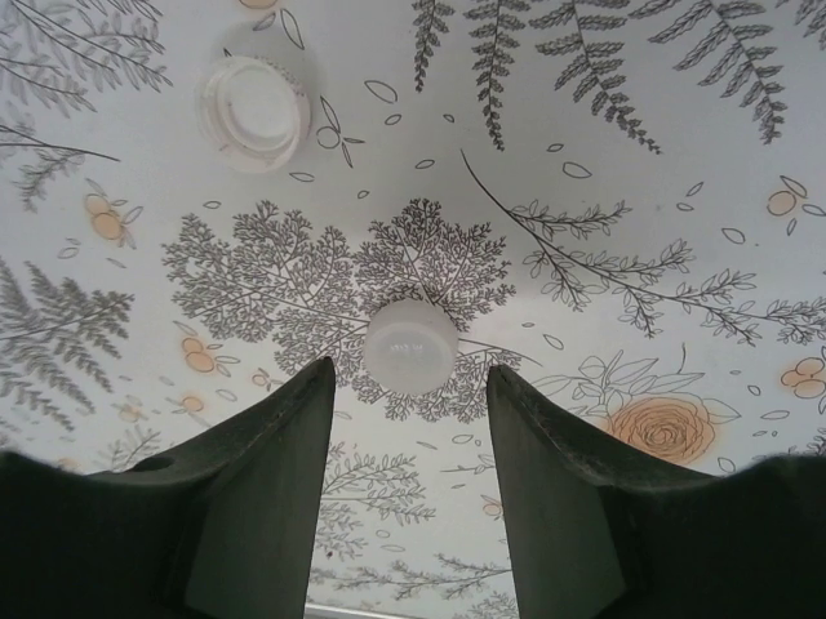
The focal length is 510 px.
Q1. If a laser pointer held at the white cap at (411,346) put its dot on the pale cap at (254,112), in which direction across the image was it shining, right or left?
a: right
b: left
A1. b: left

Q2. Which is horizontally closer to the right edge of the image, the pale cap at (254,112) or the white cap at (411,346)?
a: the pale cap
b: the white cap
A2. b: the white cap

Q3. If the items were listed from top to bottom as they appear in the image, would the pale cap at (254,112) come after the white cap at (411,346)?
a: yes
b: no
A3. b: no

